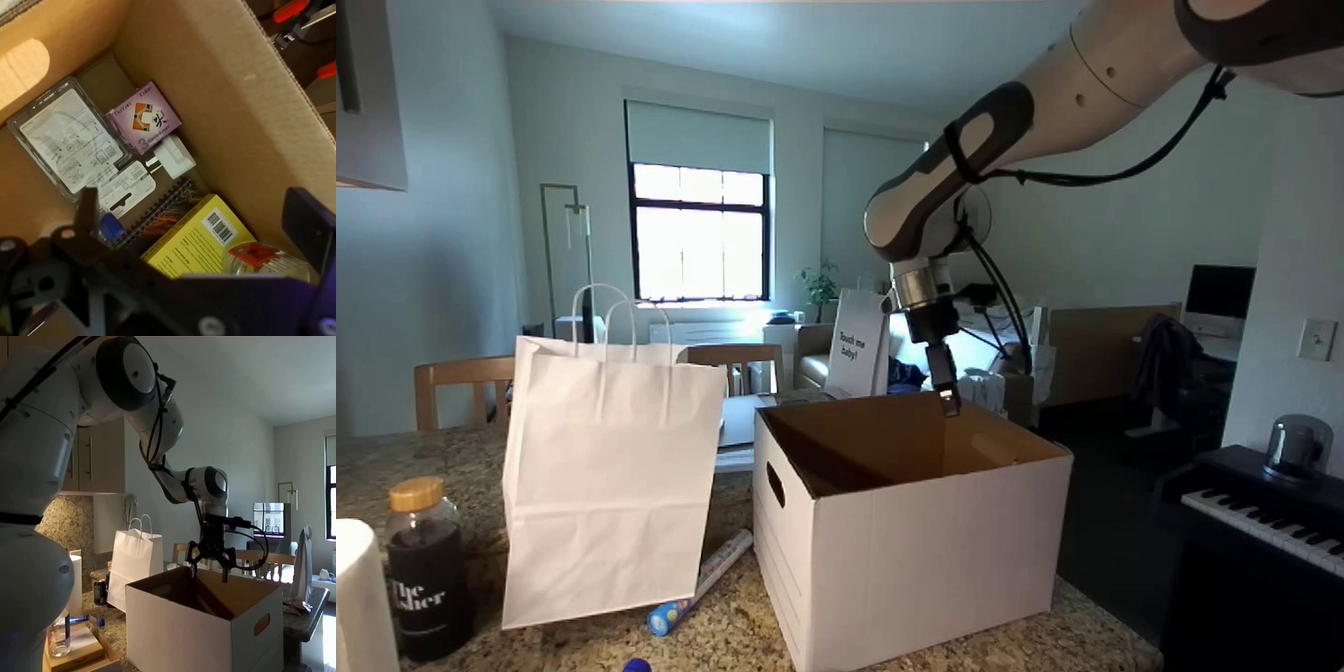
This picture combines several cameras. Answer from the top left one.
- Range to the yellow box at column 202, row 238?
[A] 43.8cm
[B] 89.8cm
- A
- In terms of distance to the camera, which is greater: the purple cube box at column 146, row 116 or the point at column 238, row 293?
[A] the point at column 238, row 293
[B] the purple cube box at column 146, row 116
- B
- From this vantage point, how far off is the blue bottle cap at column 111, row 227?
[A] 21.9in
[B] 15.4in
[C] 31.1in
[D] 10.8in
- B
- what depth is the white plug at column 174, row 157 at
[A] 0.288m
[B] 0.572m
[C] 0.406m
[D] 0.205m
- C
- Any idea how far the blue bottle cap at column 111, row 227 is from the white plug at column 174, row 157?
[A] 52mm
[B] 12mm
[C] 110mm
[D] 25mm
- C
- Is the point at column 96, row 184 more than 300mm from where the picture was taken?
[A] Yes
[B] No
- A
